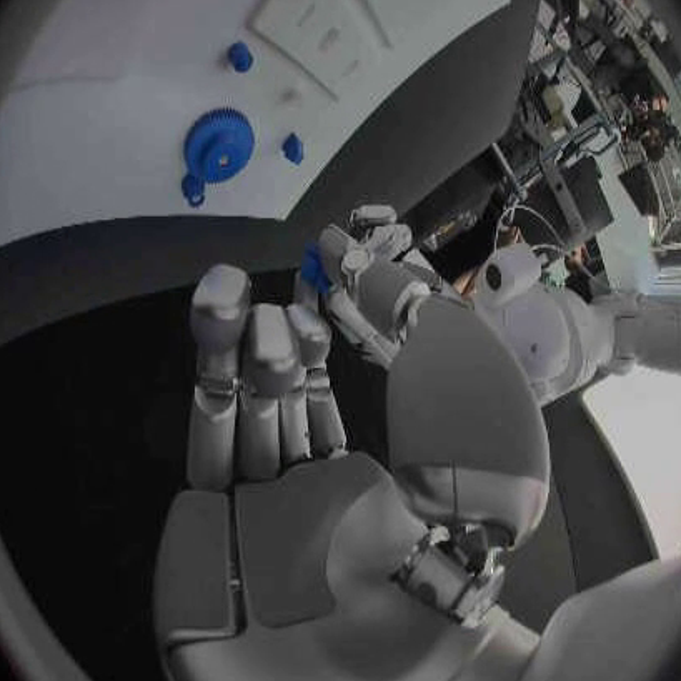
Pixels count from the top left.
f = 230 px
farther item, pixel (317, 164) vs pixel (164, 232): Pixel (317, 164)
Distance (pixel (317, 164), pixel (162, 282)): 0.259 metres
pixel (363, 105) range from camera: 0.194 metres
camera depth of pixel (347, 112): 0.194 metres
